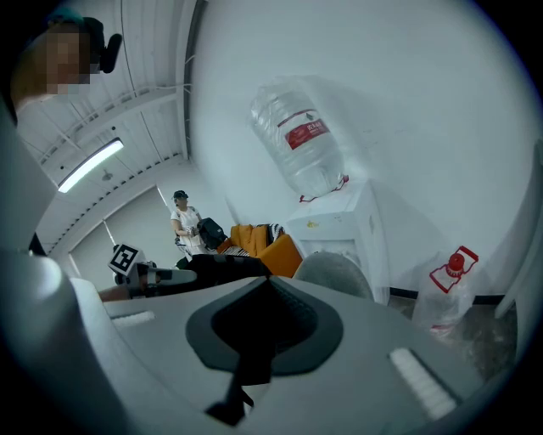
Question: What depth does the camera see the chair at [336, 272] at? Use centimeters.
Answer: About 27.6 cm.

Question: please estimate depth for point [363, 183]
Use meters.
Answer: About 0.424 m.

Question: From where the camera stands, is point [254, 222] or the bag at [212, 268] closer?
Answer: The bag at [212, 268].

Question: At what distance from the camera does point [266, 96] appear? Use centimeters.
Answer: About 36.8 cm.

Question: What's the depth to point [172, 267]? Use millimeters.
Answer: About 2514 mm.

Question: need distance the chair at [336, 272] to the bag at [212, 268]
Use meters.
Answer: About 0.287 m.

